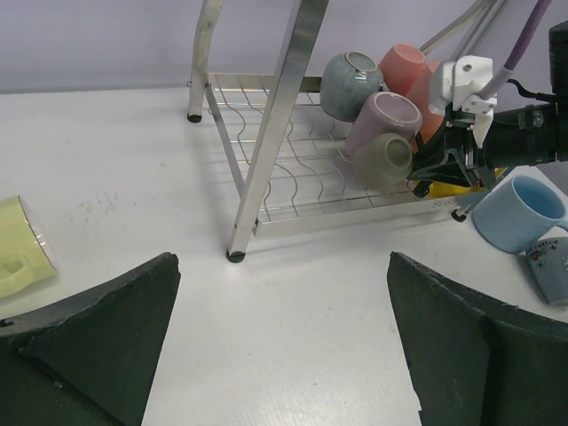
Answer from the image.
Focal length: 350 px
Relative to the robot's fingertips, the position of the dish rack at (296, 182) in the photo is higher.
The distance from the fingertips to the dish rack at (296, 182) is 15.4in.
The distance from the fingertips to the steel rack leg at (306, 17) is 6.3in.
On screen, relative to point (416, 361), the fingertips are higher.
